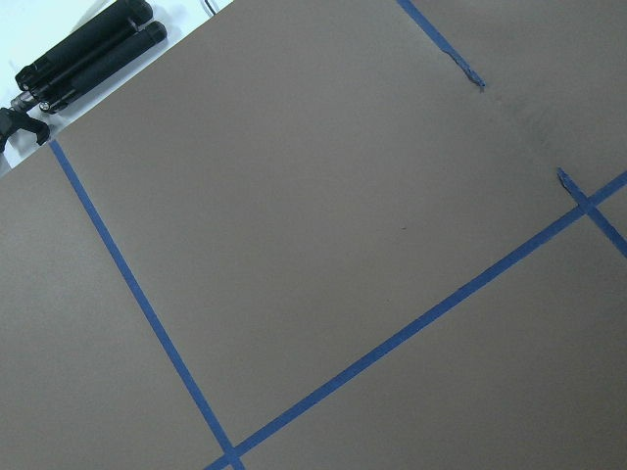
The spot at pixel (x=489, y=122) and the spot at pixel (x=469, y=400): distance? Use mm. roughly 261 millimetres
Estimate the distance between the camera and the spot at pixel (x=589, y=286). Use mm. roughly 402 millimetres
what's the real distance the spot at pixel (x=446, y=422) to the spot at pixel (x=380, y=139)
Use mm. roughly 273 millimetres
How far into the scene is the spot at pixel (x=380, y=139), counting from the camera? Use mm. roughly 455 millimetres
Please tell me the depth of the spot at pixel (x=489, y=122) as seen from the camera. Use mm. roughly 439 millimetres
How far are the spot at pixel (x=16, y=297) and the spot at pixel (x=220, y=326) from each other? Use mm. roughly 239 millimetres
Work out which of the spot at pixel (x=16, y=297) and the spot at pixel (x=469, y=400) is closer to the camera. the spot at pixel (x=469, y=400)
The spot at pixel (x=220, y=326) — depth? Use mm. roughly 454 millimetres
